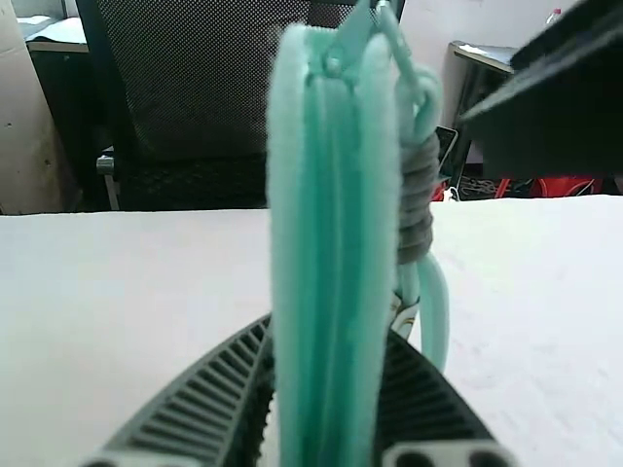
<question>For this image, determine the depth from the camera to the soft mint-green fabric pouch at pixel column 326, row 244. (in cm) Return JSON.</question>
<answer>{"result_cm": 9.1}</answer>
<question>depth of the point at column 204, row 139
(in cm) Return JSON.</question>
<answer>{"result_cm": 71.3}</answer>
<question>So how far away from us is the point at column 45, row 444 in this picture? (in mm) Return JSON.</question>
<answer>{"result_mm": 231}</answer>
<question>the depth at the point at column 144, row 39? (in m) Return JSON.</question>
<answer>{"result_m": 0.597}</answer>
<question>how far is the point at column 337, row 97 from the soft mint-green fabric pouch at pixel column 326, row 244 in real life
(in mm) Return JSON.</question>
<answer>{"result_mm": 30}</answer>
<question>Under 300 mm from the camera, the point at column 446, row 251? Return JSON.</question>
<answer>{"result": false}</answer>
